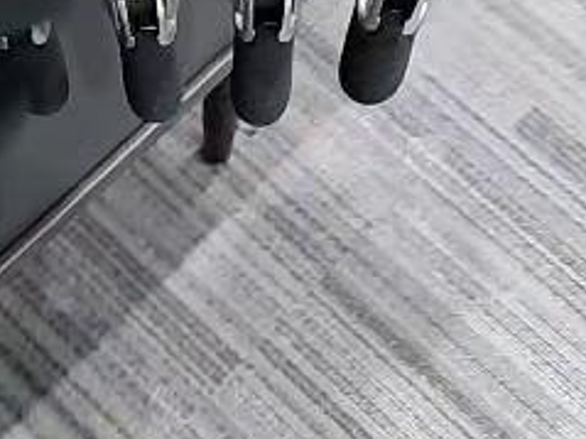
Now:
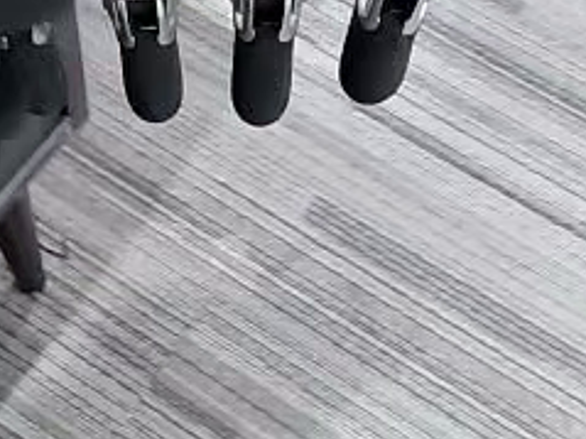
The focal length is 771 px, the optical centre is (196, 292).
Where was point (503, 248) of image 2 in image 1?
out of view
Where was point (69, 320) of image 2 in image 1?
[247, 198]
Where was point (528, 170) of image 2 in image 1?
out of view
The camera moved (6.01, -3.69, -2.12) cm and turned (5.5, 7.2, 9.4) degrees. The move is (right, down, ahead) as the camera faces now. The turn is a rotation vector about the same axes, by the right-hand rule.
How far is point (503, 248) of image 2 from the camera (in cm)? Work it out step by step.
In image 1: out of view, so can't triangulate
Depth by eye ~ 67.7 cm
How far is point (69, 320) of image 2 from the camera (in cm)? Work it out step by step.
In image 1: (247, 198)
Lens distortion: small
Corrected for the turn = (247, 198) rotated by (-5.5, -7.2, -9.4) degrees = (140, 273)
Parallax in x = 140 - 69 = 71 px
Pixels from centre = 140 - 196 = -56 px
Depth = (focal length * move right - pixels from centre * move ahead) / parallax = (771 * 6.01 - (-56) * (-2.12)) / 71 = (4633.71 - 118.72) / 71 = 4514.99 / 71 = 63.6 cm
